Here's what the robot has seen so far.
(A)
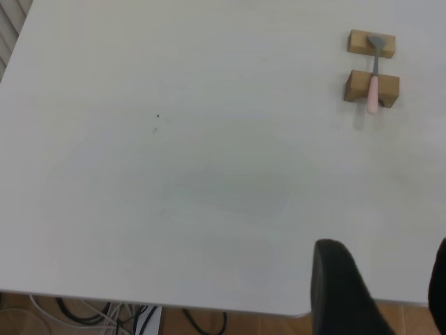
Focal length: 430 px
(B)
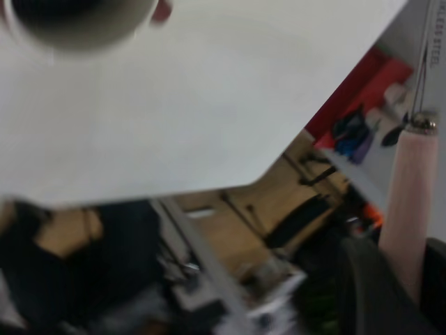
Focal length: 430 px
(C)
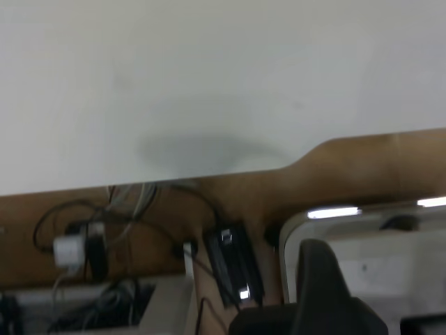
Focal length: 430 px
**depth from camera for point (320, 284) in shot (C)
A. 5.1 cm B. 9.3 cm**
B

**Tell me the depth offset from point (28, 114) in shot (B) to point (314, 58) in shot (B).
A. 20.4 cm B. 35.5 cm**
A

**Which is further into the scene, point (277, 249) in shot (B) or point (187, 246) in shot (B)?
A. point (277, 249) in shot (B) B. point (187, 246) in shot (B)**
A

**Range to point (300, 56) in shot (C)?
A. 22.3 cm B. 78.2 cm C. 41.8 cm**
C

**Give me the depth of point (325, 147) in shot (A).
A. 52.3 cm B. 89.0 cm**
A

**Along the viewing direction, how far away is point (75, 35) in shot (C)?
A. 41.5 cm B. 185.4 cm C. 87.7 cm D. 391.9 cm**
A

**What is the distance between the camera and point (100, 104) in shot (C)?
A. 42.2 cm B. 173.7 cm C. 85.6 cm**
A

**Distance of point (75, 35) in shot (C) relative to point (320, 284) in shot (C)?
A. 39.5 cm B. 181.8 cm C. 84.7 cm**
A

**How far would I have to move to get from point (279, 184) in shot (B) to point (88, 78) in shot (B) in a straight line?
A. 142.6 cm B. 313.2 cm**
B

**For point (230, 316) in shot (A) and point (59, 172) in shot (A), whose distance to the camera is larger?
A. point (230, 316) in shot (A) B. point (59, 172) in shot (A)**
A

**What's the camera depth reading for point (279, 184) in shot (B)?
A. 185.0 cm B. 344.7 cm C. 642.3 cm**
B

